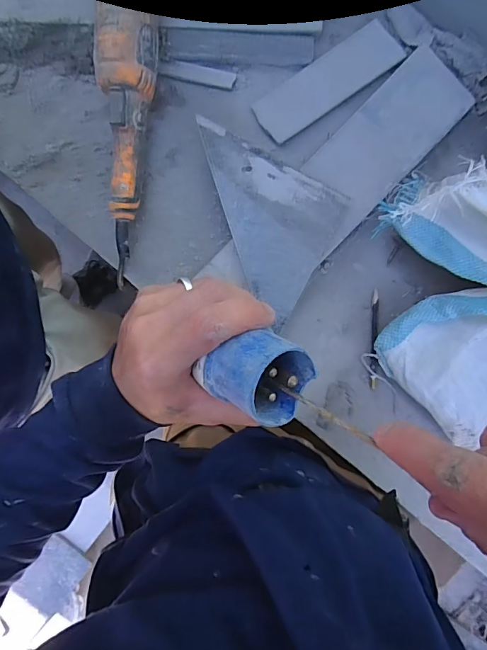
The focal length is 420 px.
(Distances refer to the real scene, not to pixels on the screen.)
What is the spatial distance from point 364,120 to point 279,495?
0.418m

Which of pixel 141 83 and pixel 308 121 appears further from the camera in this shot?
pixel 308 121

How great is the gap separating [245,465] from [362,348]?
0.212 meters

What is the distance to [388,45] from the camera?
48.8 cm

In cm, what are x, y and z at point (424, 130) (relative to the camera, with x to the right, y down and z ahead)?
(21.1, -22.7, 48.6)

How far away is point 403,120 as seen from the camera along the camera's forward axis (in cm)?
48.3

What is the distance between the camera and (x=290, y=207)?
0.469m

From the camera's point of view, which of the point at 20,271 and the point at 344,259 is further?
the point at 344,259

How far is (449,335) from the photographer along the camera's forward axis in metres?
0.463

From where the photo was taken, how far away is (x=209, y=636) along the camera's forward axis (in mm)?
236

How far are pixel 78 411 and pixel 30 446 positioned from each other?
41 millimetres

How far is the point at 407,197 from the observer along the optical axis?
45.3 centimetres

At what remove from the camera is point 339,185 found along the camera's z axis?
49.5cm

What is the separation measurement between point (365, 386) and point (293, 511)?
0.791 feet

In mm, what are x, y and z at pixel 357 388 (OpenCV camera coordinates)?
(144, 81, 530)

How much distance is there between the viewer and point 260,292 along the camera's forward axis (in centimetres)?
47.3

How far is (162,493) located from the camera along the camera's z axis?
0.408m

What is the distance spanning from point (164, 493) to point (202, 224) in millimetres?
304

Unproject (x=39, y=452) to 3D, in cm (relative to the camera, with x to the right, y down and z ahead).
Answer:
(-13.3, 8.3, 27.2)

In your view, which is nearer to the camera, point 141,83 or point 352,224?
point 141,83

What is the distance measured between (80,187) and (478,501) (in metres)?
0.497
